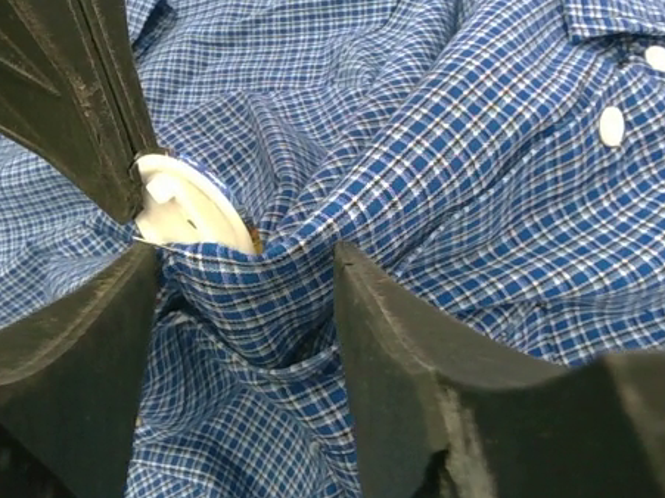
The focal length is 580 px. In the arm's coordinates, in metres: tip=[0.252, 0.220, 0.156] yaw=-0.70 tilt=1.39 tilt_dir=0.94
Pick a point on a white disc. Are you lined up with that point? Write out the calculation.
White disc: pixel (186, 209)
Going straight down, the gripper lands at: (242, 256)
Offset right in the image ≈ -0.006 m
Offset up in the image ≈ 0.007 m
Image right, in the arm's axes = (cos(yaw), sin(yaw)) = (cos(-0.70), sin(-0.70)) = (0.765, -0.644)
Image up, in the arm's axes = (-sin(yaw), cos(yaw)) = (0.644, 0.765)
Move = offset right × image right + offset up × image up = -0.006 × (0.765, -0.644) + 0.007 × (0.644, 0.765) = (0.000, 0.009) m
Target = tip + move = (0.252, 0.220) + (0.000, 0.009) = (0.252, 0.229) m
Length of the move = √(0.000² + 0.009²) = 0.009 m
Lined up (within 0.02 m)? 0.009 < 0.02, so yes
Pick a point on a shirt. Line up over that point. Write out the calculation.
Shirt: pixel (410, 162)
Going straight down, the gripper lands at: (242, 256)
Offset right in the image ≈ 0.044 m
Offset up in the image ≈ 0.029 m
Image right, in the arm's axes = (cos(yaw), sin(yaw)) = (cos(-0.70), sin(-0.70)) = (0.765, -0.644)
Image up, in the arm's axes = (-sin(yaw), cos(yaw)) = (0.644, 0.765)
Move = offset right × image right + offset up × image up = 0.044 × (0.765, -0.644) + 0.029 × (0.644, 0.765) = (0.052, -0.006) m
Target = tip + move = (0.252, 0.220) + (0.052, -0.006) = (0.304, 0.214) m
Length of the move = √(0.052² + (-0.006)²) = 0.052 m
Already lined up (within 0.02 m)? 0.052 ≥ 0.02, so no
